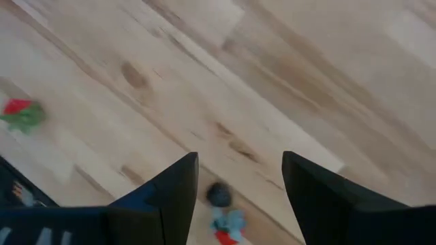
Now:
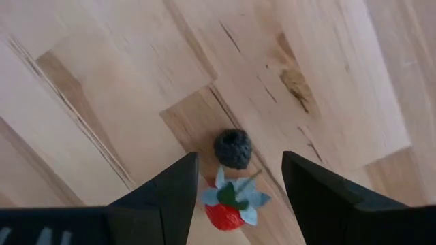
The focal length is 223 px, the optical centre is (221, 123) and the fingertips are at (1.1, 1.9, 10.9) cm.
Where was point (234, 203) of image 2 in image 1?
[224, 228]
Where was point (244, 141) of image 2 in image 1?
[224, 189]
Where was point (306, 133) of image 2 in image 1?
[262, 174]
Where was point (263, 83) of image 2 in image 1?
[221, 151]
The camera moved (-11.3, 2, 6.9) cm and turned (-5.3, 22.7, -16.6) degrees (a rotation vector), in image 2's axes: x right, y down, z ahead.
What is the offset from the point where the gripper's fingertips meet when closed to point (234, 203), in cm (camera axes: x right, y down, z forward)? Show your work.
Same point in image 1: (224, 228)
Lens distortion: small
Corrected for the turn = (224, 228) rotated by (5.3, -22.7, 16.6) degrees = (104, 196)
Parallax in x = 104 - 234 = -130 px
Pixels from centre = 104 - 221 = -117 px
Depth = (focal length * move right - pixels from centre * move ahead) / parallax = (223 * (-11.3) - (-117) * 6.9) / (-130) = (-2519.9 - (-807.3)) / (-130) = -1712.6 / (-130) = 13.2 cm
Right of the camera = (x - centre x) * depth / focal length = (234 - 221) * 13.2 / 223 = 0.8 cm
Down from the camera = (y - centre y) * depth / focal length = (203 - 123) * 13.2 / 223 = 4.7 cm
From the fingertips = (right, down, depth) - fingertips = (0.8, 4.7, 13.2) - (1.1, 1.9, 10.9) = (-0.3, 2.8, 2.3) cm
If I closed now, would that point be between the fingertips? no
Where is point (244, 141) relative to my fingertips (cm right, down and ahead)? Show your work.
Same point in image 1: (224, 189)
Lens distortion: small
Corrected for the turn = (224, 189) rotated by (5.3, -22.7, 16.6) degrees = (115, 157)
Parallax in x = 115 - 244 = -129 px
Pixels from centre = 115 - 221 = -106 px
Depth = (focal length * move right - pixels from centre * move ahead) / parallax = (223 * (-11.3) - (-106) * 6.9) / (-129) = (-2519.9 - (-731.4)) / (-129) = -1788.5 / (-129) = 13.9 cm
Right of the camera = (x - centre x) * depth / focal length = (244 - 221) * 13.9 / 223 = 1.4 cm
Down from the camera = (y - centre y) * depth / focal length = (141 - 123) * 13.9 / 223 = 1.1 cm
From the fingertips = (right, down, depth) - fingertips = (1.4, 1.1, 13.9) - (1.1, 1.9, 10.9) = (0.3, -0.8, 3.0) cm
If I closed now, would that point be between the fingertips? no
